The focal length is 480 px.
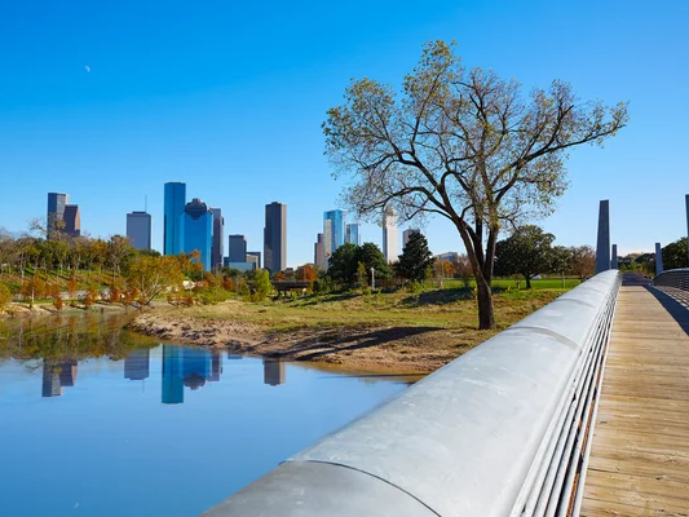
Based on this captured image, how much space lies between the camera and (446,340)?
1453 centimetres

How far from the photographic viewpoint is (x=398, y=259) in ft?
172

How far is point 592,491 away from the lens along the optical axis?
2567mm

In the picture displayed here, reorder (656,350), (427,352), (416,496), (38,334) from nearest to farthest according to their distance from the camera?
(416,496) < (656,350) < (427,352) < (38,334)

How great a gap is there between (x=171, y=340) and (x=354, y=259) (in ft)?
122

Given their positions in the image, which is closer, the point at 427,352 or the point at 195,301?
the point at 427,352

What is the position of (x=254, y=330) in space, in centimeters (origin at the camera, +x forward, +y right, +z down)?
(2043, -389, 309)

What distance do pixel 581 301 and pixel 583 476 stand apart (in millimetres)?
1799

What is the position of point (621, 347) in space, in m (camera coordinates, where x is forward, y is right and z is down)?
(7.13, 4.13, 1.32)

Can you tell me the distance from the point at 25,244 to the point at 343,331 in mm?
45765

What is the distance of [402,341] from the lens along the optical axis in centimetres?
1518

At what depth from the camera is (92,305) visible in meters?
43.3

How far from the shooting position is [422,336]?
1517 centimetres

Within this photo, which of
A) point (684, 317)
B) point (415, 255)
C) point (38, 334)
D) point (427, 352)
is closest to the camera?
point (684, 317)

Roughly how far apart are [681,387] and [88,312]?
140ft

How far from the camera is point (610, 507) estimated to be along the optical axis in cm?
238

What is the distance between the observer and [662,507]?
2.38 meters

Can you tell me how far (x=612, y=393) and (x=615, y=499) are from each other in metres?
2.46

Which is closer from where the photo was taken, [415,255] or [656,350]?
[656,350]

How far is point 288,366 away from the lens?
1417 centimetres

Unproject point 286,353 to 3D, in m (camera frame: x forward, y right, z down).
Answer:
(16.02, -1.96, 3.20)

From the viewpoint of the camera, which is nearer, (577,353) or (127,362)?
(577,353)

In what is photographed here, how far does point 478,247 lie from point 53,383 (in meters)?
13.1
